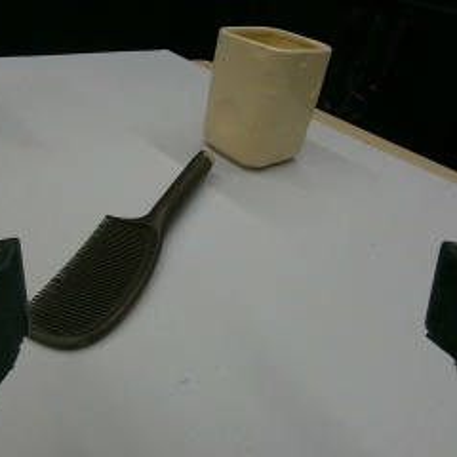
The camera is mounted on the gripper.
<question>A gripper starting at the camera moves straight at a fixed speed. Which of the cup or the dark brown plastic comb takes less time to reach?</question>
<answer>the dark brown plastic comb</answer>
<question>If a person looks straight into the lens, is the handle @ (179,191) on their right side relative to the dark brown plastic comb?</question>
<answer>no</answer>
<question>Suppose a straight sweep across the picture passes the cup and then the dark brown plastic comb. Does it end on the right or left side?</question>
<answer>left</answer>
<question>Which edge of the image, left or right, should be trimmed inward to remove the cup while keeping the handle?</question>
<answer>right</answer>
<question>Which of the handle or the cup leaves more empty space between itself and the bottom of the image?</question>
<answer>the cup</answer>
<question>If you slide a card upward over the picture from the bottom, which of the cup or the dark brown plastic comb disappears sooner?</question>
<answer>the dark brown plastic comb</answer>
